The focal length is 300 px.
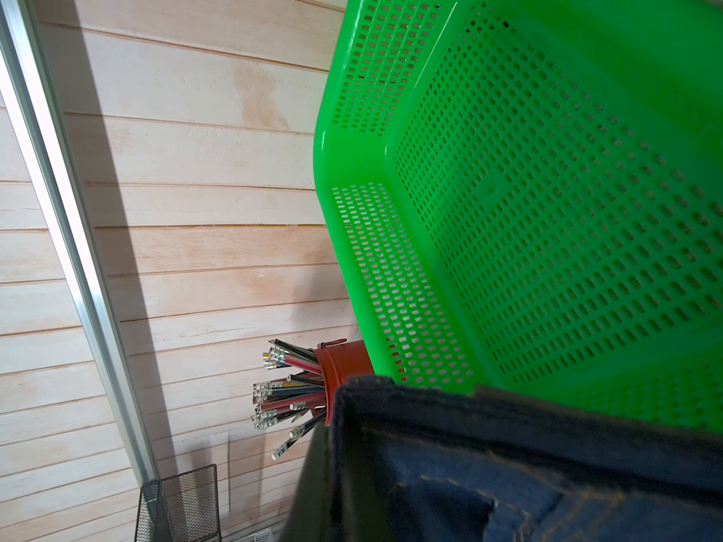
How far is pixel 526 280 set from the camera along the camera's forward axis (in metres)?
0.26

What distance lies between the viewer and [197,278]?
1.357 feet

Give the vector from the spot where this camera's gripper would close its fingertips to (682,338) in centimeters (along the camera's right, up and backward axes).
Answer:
(18.5, 1.4, -9.1)

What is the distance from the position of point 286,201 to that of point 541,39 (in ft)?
1.00

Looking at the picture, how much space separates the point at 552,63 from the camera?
22.4 centimetres

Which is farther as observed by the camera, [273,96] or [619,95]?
[273,96]

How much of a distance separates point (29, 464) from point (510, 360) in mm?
746

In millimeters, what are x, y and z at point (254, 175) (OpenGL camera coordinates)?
(-139, 113, -375)

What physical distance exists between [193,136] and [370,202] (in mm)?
216

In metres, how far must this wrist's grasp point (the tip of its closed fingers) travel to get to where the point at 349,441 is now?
0.02

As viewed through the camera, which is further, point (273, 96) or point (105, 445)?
point (105, 445)

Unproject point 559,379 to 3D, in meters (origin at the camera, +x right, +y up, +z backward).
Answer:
(0.148, -0.076, -0.246)

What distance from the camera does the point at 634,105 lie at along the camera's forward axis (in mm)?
190

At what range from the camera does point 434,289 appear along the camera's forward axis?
1.089 ft

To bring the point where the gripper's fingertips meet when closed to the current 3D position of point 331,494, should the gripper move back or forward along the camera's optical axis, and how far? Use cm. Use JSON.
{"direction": "back", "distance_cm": 2.9}

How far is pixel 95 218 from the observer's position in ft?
1.06

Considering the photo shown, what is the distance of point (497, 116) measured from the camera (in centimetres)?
26.2

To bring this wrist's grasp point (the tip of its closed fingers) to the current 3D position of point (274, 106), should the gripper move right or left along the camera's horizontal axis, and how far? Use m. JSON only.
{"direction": "left", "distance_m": 0.095}

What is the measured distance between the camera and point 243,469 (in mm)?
708

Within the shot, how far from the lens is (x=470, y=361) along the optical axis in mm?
300

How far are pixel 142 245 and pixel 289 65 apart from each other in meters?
0.27

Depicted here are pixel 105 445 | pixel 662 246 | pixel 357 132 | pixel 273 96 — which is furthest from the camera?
pixel 105 445

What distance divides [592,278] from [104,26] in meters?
0.44

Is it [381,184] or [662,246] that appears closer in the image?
[662,246]

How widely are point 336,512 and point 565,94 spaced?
0.879ft

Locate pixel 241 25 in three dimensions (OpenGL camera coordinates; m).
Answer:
(-0.121, 0.232, -0.293)

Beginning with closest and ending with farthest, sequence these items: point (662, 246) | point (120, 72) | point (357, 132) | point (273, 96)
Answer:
point (662, 246) → point (120, 72) → point (273, 96) → point (357, 132)
